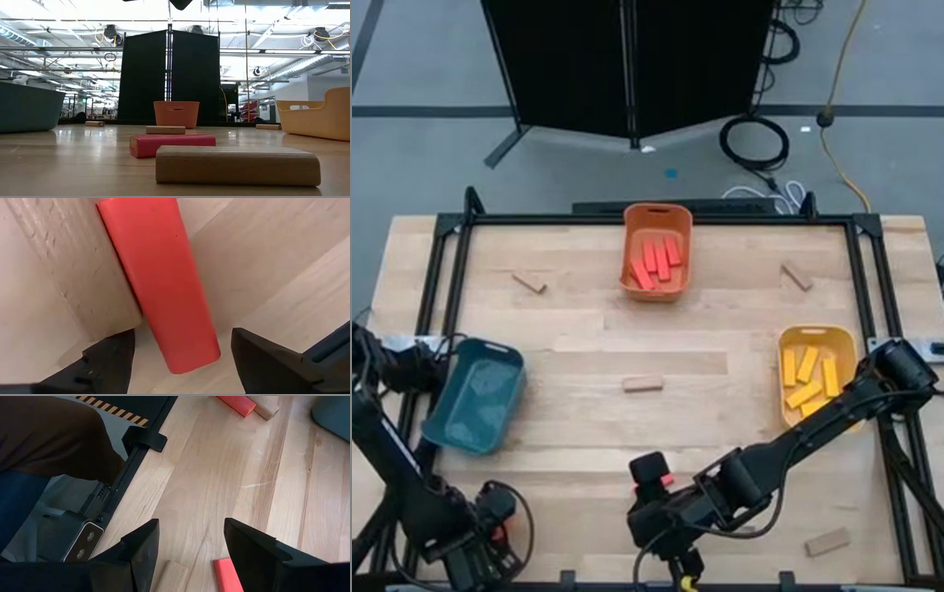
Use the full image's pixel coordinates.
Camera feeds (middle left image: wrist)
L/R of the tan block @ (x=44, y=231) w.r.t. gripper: Left
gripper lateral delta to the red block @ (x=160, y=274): 11 mm left
